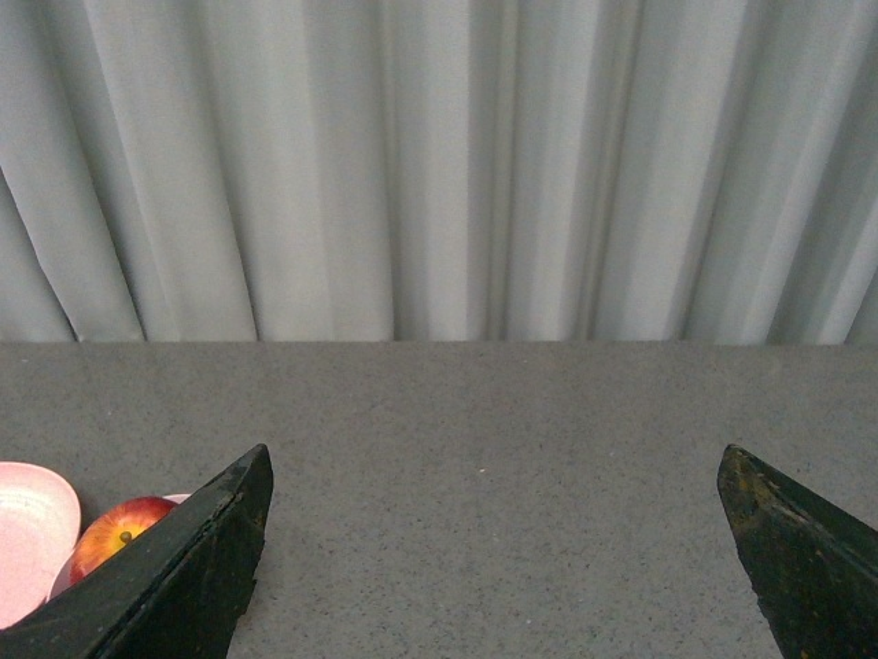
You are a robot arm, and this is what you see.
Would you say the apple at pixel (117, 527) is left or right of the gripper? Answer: left
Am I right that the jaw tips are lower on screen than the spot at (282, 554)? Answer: no
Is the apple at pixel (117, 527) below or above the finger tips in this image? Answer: below
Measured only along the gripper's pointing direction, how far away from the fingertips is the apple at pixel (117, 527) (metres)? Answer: 0.16 metres
